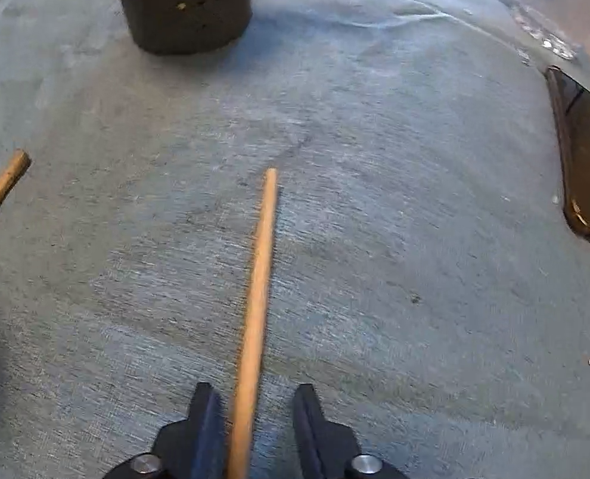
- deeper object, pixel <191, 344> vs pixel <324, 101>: pixel <324, 101>
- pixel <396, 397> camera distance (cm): 12.3
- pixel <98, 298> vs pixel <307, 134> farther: pixel <307, 134>
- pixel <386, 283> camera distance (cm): 14.0
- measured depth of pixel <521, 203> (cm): 16.6
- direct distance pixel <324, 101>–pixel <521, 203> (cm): 11.3
